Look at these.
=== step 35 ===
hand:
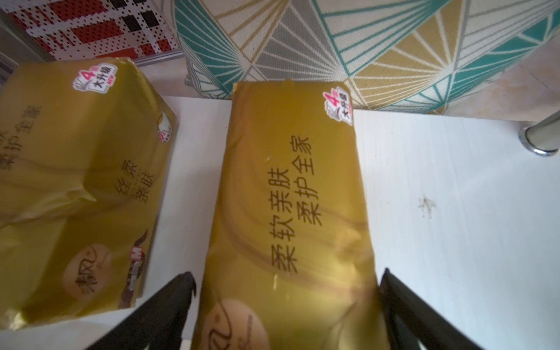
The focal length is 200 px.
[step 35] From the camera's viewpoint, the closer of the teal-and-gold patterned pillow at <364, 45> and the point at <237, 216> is the point at <237, 216>.
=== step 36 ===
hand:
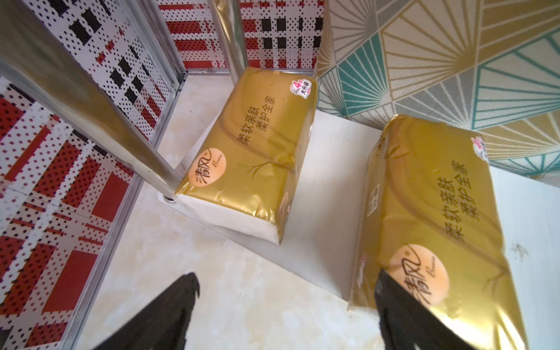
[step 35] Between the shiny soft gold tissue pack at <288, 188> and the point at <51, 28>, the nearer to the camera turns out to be the shiny soft gold tissue pack at <288, 188>.
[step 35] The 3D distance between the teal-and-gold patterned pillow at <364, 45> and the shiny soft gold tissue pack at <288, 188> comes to 0.109m.
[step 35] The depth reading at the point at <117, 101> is 0.133m.
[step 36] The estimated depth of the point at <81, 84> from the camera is 0.114m.
